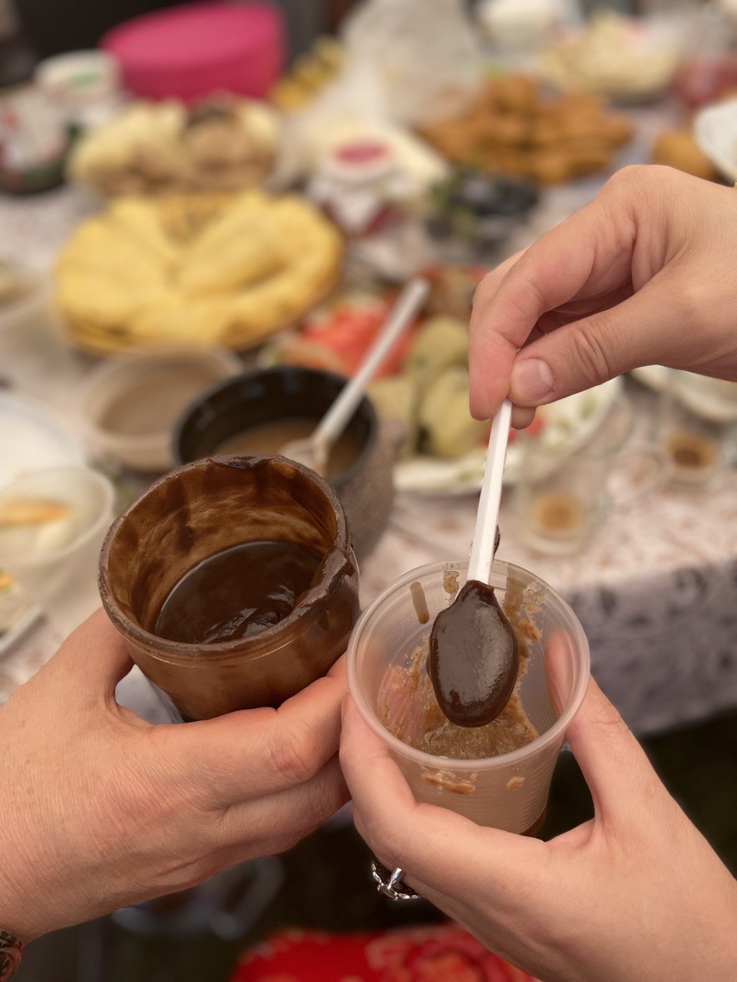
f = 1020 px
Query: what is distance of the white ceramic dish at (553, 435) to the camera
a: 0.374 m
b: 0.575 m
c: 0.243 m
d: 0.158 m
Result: b: 0.575 m
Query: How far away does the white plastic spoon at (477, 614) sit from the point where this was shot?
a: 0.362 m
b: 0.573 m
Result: a: 0.362 m
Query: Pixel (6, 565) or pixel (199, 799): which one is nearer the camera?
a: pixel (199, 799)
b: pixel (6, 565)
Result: a: pixel (199, 799)
